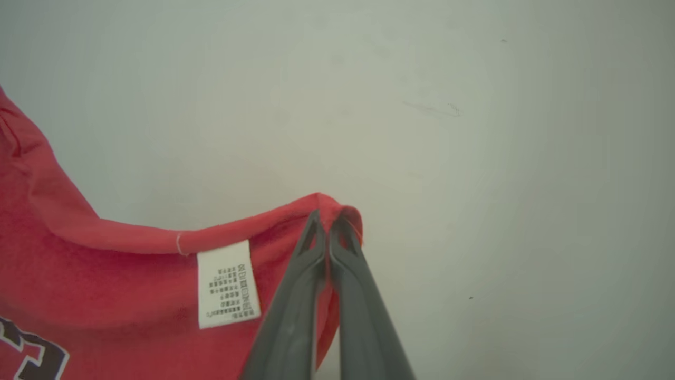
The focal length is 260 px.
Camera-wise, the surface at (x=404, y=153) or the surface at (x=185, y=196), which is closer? surface at (x=404, y=153)
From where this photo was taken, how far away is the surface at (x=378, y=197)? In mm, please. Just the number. 464
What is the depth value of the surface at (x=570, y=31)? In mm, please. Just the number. 411
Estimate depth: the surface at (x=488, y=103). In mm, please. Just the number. 444
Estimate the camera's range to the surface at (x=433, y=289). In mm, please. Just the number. 472
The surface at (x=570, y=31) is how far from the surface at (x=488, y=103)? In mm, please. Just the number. 175
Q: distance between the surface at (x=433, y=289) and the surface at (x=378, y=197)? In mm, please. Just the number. 197
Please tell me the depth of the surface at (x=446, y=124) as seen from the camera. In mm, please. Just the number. 454
